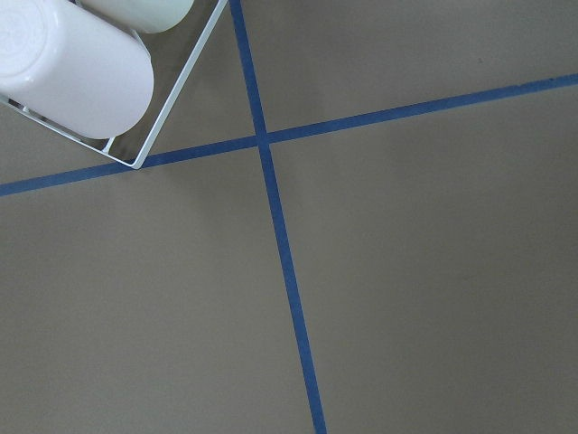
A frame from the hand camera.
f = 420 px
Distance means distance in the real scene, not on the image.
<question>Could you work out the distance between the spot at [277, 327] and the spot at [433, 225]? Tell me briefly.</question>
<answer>The distance is about 163 mm.</answer>
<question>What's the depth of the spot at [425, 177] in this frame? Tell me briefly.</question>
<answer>About 370 mm.</answer>
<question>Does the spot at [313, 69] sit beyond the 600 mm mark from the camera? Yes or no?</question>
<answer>No.</answer>
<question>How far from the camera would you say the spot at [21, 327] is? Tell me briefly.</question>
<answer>It's roughly 358 mm from the lens.</answer>
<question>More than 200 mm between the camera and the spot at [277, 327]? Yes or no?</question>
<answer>Yes.</answer>
